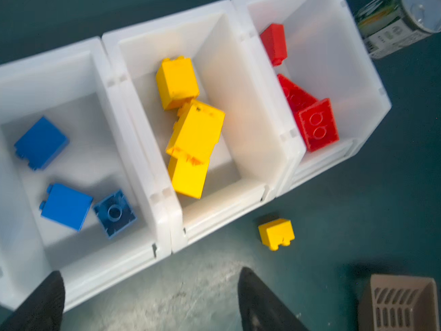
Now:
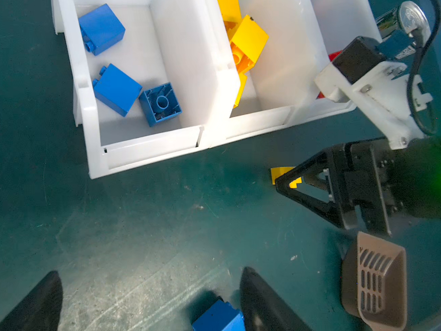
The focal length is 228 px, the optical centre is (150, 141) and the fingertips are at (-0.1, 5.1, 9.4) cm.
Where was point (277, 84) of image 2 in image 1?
[248, 156]
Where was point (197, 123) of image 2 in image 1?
[151, 236]
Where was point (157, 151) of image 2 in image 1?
[111, 278]
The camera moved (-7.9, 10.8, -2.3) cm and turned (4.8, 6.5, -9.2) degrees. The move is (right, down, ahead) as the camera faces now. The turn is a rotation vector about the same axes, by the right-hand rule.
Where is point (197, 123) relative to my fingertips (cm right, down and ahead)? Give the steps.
In image 1: (151, 236)
Lens distortion: small
Corrected for the turn = (151, 236) rotated by (-4.8, -6.5, 9.2) degrees = (107, 257)
Parallax in y = 257 - 123 = 134 px
Pixels from centre = 257 - 141 = 116 px
Depth = (focal length × move down - pixels from centre × move ahead) / parallax = (228 × 10.8 - 116 × (-2.3)) / 134 = (2462.4 - (-266.8)) / 134 = 2729.2 / 134 = 20.4 cm
Right of the camera = (x - centre x) × depth / focal length = (197 - 150) × 20.4 / 228 = 4.2 cm
Down from the camera = (y - centre y) × depth / focal length = (123 - 141) × 20.4 / 228 = -1.6 cm
From the fingertips = (right, down, depth) - fingertips = (4.2, -1.6, 20.4) - (-0.1, 5.1, 9.4) = (4.3, -6.7, 11.0) cm
Between the fingers? no
